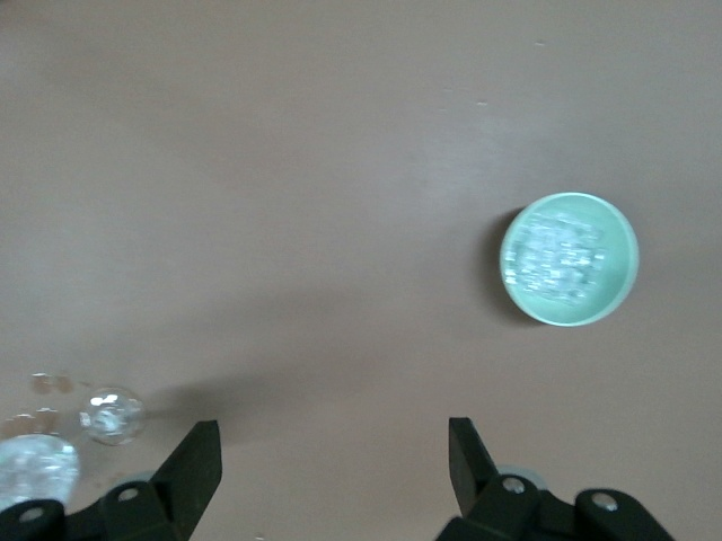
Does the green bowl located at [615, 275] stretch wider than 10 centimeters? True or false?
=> True
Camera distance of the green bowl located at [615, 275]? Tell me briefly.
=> From the lens, the green bowl located at [615, 275] is about 45.3 centimeters away.
